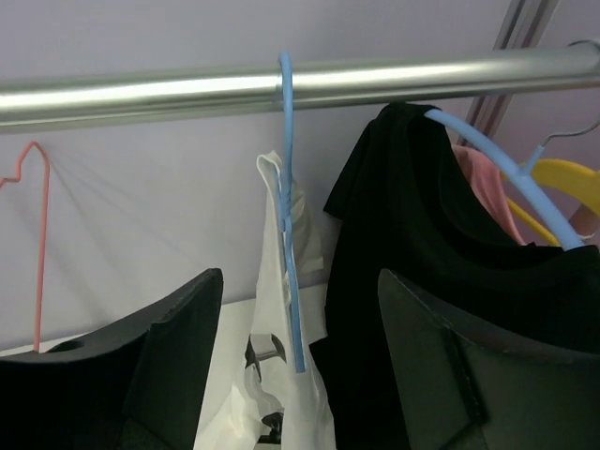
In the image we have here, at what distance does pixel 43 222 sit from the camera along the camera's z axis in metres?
0.43

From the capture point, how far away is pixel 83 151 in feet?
1.26

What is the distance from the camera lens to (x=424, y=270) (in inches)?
13.41

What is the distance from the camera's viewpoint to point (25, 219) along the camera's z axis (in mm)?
433

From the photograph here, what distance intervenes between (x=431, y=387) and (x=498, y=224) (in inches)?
9.98

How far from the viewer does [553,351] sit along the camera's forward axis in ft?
0.23

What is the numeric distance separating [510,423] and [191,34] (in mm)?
365

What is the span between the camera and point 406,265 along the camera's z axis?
36.7 centimetres

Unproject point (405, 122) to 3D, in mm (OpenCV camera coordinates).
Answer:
(93, -98, 336)

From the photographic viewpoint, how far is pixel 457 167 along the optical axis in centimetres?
32.6

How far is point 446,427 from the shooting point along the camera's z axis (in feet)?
0.26

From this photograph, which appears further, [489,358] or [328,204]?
[328,204]

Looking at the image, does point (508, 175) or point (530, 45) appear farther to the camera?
point (530, 45)

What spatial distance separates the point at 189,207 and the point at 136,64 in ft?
0.64

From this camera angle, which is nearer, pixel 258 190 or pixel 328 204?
pixel 258 190

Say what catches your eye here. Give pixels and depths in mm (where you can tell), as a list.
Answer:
- rail (142, 93): 140 mm
- blue hanger (290, 282)
- white t-shirt (270, 309): 395 mm

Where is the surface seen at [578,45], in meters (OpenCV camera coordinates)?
(0.134, -0.089, 0.177)

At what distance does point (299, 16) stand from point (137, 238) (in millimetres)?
349
